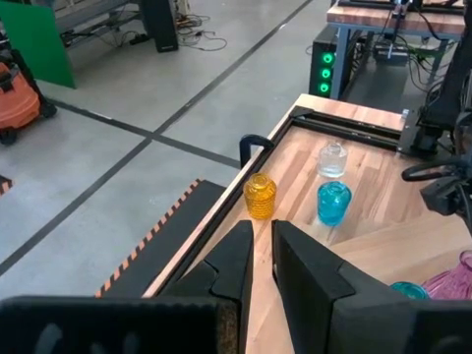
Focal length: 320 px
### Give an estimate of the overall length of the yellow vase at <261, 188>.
10.5 centimetres

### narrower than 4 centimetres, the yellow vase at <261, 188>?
no

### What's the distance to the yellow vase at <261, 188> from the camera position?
67.9 centimetres

